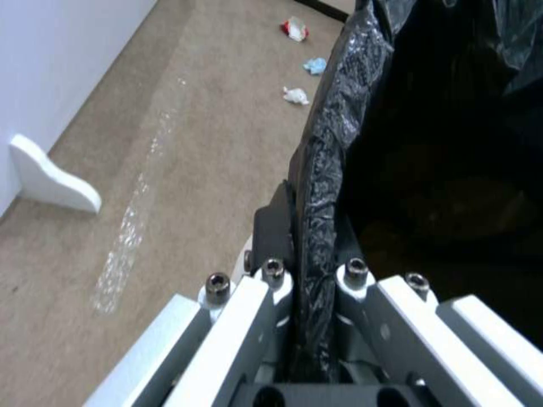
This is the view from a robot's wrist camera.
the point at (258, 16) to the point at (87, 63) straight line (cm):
101.5
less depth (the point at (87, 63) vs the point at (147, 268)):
point at (147, 268)
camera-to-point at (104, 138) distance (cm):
70.2
